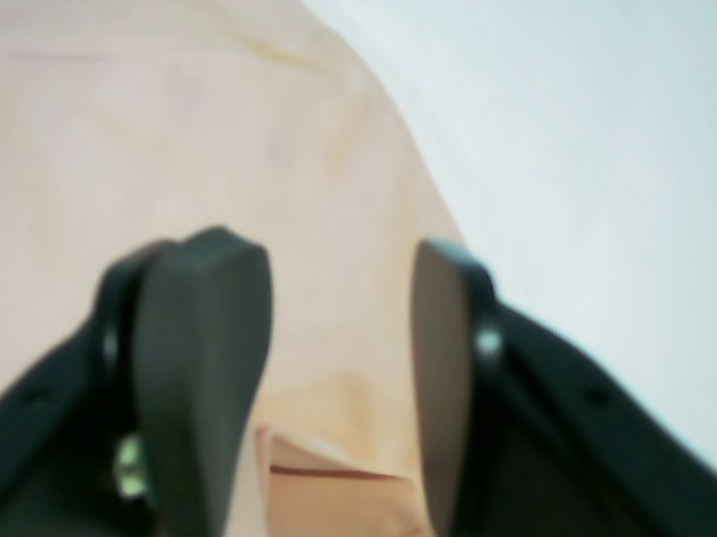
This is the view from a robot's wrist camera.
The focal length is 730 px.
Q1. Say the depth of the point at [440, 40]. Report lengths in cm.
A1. 28.9 centimeters

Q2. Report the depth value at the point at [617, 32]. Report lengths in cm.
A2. 31.2 centimeters

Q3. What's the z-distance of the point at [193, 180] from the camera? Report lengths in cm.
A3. 24.7 centimeters

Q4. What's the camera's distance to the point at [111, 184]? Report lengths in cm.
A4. 24.0 centimeters

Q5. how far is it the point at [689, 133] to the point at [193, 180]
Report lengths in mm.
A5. 203 millimeters

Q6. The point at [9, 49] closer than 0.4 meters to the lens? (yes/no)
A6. yes

